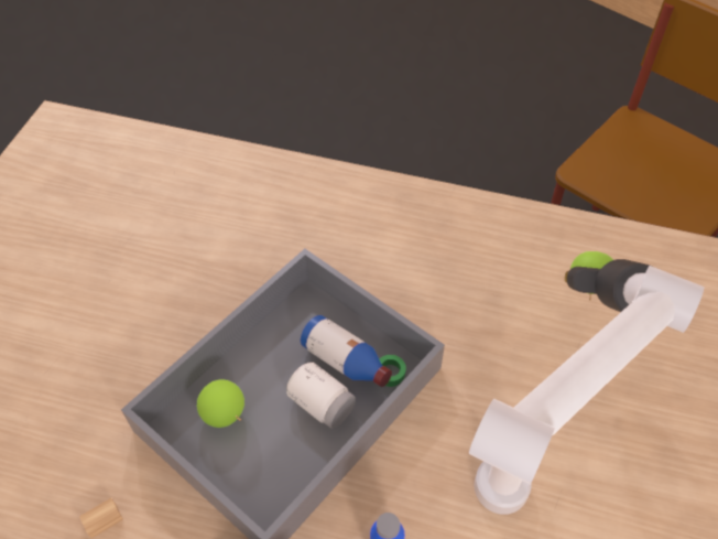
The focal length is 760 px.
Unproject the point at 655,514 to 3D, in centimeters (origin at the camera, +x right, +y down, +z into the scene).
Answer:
(43.3, 35.7, 110.7)

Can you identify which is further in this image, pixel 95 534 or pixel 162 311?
pixel 162 311

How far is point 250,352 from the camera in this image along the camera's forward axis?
1272 mm

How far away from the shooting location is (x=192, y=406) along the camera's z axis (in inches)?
47.75

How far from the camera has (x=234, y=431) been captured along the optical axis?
3.892 ft

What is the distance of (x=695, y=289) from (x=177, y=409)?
77.9cm

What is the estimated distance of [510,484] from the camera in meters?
1.06

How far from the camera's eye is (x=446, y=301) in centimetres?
133.4

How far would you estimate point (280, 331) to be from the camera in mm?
1296

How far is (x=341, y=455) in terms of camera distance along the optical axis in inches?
42.72

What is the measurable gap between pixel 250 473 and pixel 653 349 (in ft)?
2.27

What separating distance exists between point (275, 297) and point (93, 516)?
1.447ft

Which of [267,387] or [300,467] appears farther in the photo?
[267,387]

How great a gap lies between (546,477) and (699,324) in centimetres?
40.7

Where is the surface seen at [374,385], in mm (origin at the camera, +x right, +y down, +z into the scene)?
(26, 188, 1233)

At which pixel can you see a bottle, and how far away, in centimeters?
(344, 351), 119.2 centimeters

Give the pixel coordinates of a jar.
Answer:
(321, 395)

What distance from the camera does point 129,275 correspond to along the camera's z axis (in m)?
1.37

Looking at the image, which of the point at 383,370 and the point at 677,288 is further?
the point at 383,370
